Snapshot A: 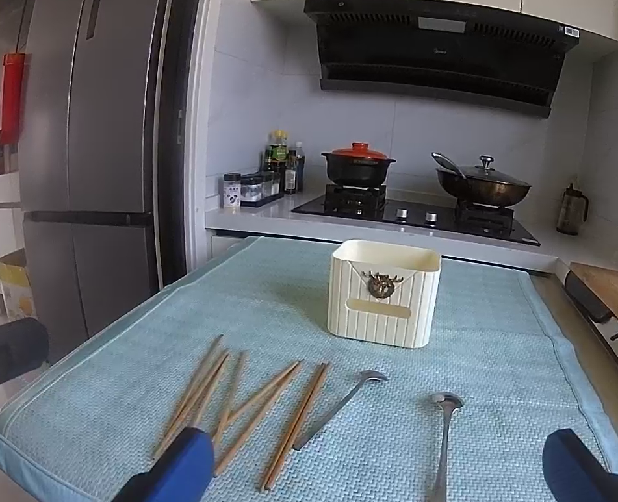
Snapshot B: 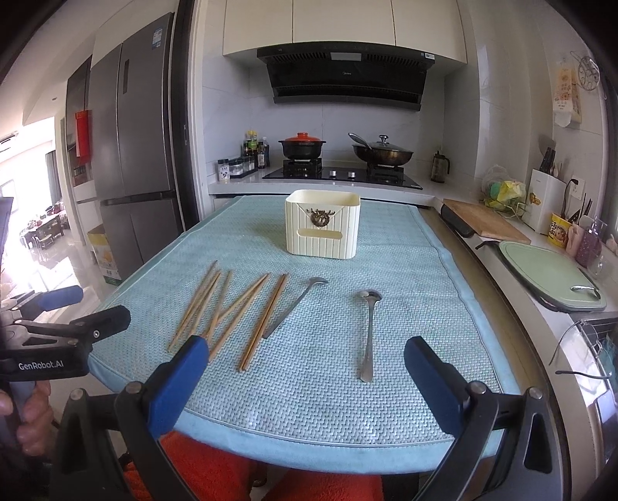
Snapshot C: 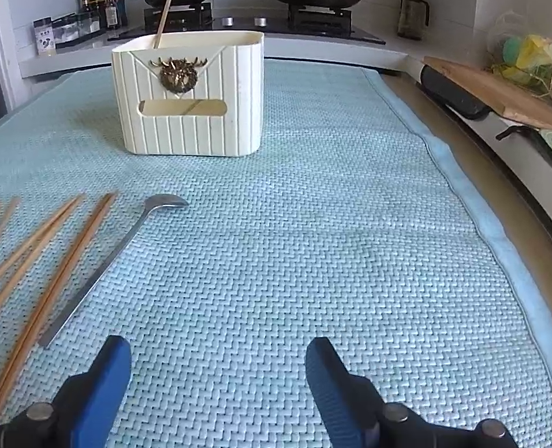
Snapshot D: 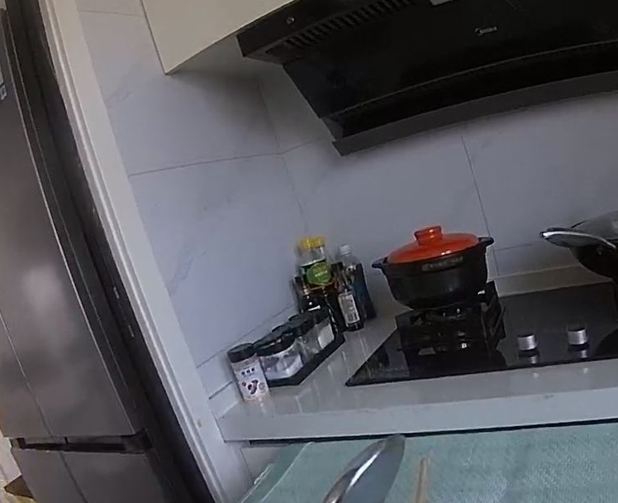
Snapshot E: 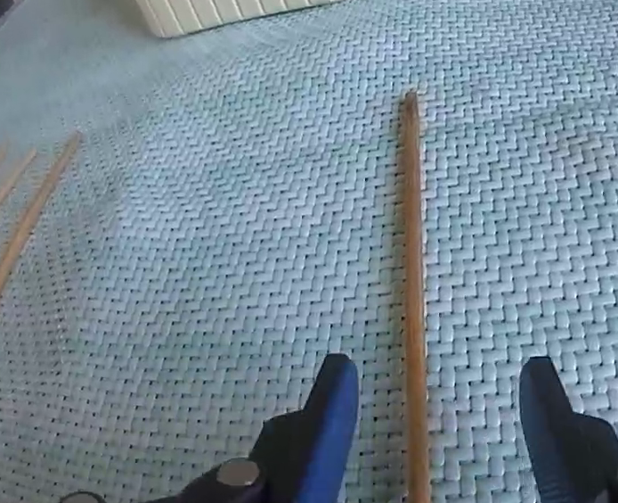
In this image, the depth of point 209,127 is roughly 0.266 m.
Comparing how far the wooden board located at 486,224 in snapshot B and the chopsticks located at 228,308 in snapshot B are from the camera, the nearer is the chopsticks.
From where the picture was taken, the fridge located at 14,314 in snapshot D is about 1.154 m away.
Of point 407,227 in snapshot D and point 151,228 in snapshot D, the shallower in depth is point 151,228 in snapshot D.
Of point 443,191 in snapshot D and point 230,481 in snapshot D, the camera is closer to point 230,481 in snapshot D.
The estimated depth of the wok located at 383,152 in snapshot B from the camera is 0.980 m.
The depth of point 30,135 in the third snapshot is 0.442 m.
